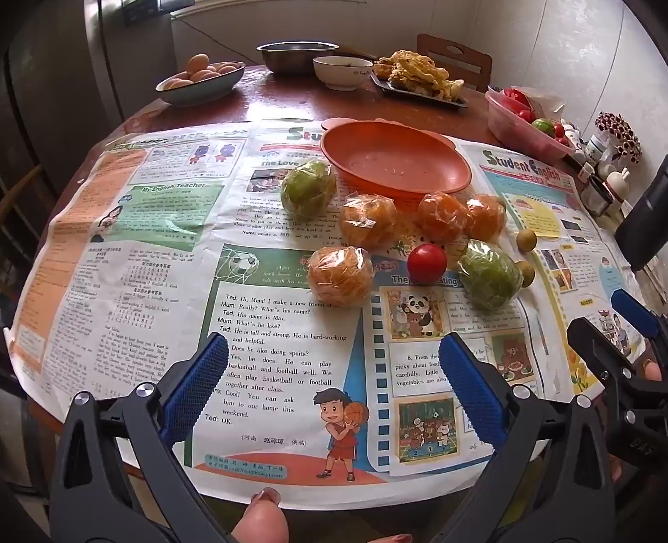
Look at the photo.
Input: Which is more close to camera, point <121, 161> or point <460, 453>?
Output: Point <460, 453>
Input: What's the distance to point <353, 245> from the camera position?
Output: 0.185 metres
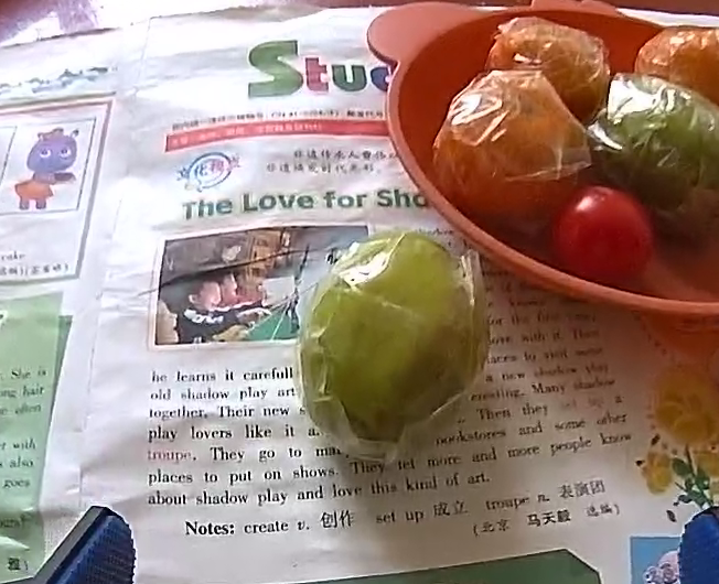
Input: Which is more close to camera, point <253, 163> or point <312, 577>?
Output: Point <312, 577>
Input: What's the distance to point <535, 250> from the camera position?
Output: 0.180 metres
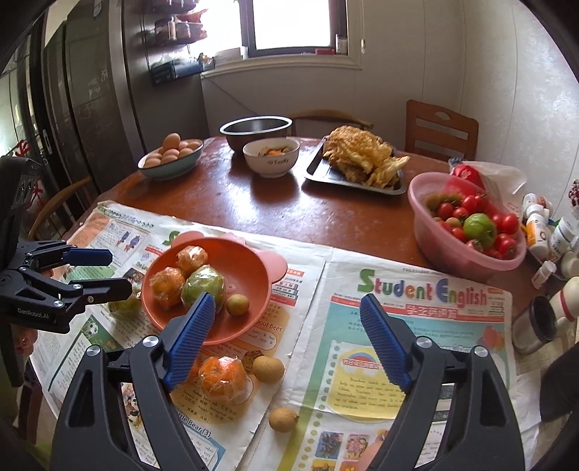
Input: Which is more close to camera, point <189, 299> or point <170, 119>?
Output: Point <189, 299>
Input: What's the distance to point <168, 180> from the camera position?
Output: 0.474 metres
